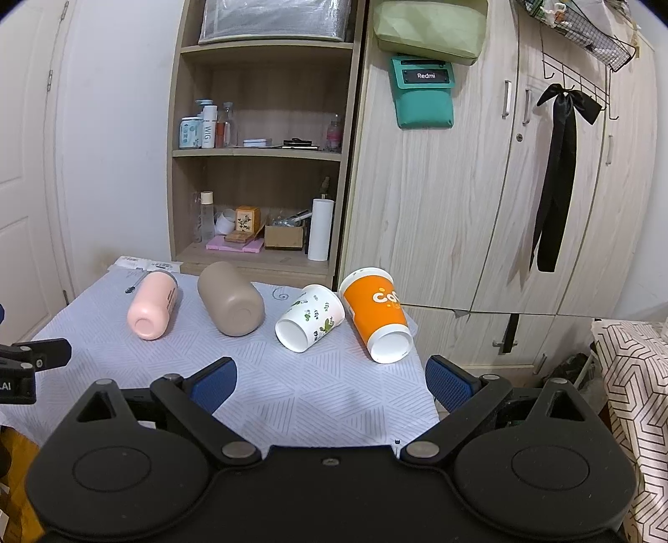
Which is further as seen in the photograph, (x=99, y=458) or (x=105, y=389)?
(x=105, y=389)

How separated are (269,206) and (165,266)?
45.7cm

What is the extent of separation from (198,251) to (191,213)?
0.423 feet

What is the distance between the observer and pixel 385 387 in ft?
1.20

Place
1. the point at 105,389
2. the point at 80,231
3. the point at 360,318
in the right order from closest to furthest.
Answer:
1. the point at 105,389
2. the point at 360,318
3. the point at 80,231

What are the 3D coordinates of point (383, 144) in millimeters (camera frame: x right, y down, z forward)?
(123, -333, 651)

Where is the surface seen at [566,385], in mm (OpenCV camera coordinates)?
(72, 29, 71)

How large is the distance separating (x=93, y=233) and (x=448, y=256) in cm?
151.2

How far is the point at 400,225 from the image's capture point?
0.74 metres

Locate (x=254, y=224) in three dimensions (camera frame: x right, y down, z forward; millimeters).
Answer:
(-250, -216, 992)

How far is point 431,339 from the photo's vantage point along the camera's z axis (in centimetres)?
88.5

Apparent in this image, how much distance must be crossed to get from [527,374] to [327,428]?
1.03 metres

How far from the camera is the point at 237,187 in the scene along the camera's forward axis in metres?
1.03

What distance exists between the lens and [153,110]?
0.94 metres

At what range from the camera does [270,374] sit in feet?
1.19

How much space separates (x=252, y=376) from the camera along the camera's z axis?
1.166 ft

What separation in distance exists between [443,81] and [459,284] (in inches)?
20.79

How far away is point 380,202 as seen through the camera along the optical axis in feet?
2.34

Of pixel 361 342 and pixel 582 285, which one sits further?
pixel 582 285

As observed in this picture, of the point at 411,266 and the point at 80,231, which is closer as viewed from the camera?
the point at 411,266

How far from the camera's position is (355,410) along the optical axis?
0.33 metres

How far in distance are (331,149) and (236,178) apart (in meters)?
0.35

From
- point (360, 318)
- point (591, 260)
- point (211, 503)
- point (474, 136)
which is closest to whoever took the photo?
point (211, 503)
